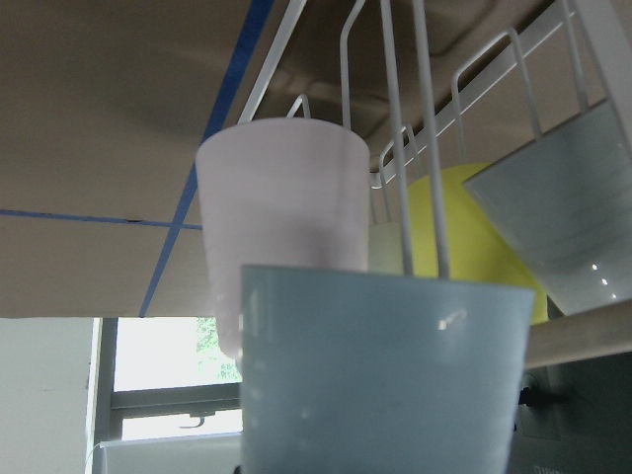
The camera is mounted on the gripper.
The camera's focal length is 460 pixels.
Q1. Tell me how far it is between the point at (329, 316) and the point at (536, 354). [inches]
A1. I get 3.5 inches.

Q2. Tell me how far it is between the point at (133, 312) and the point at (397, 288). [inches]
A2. I get 28.4 inches.

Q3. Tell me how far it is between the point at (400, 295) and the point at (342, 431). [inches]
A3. I get 1.2 inches.

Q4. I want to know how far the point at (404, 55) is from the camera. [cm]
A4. The depth is 25.5 centimetres.

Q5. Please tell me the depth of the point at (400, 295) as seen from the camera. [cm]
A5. The point at (400, 295) sits about 9.0 centimetres away.

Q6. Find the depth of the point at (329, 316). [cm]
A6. Roughly 9.2 centimetres.

